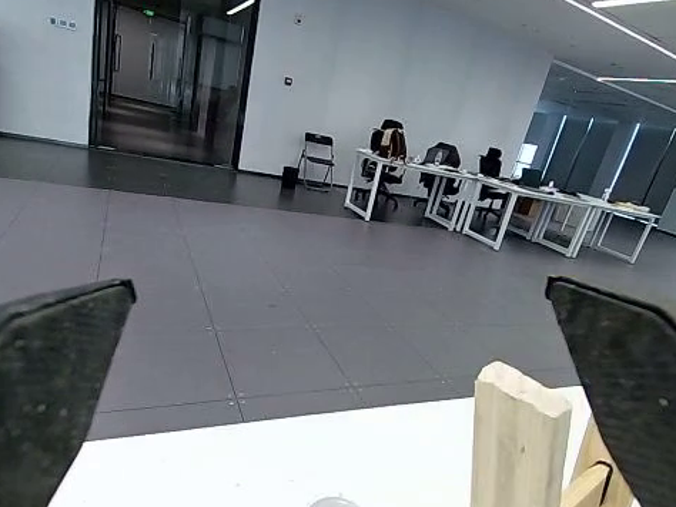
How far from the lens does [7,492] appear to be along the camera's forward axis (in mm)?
62

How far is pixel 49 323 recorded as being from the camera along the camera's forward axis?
7.4 centimetres

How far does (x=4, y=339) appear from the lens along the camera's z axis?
0.209 feet

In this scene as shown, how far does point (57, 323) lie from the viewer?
7.6 cm

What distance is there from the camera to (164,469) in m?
0.375

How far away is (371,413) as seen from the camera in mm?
496

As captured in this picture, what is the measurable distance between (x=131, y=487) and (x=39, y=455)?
345 mm

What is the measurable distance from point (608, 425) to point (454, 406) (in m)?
0.512

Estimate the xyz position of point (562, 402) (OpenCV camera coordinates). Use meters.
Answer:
(0.095, 0.063, 0.174)

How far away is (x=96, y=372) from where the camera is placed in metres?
0.086

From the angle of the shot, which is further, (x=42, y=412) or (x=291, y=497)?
(x=291, y=497)

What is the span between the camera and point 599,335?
2.92 inches

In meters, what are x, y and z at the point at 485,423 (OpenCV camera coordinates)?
(0.068, 0.079, 0.191)

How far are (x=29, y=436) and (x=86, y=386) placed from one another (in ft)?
0.050

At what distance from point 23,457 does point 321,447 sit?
1.319 feet

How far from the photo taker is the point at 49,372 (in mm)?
73

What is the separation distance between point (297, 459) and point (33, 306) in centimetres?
38.9

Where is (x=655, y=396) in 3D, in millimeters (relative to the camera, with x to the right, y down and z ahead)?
(47, 21, 60)
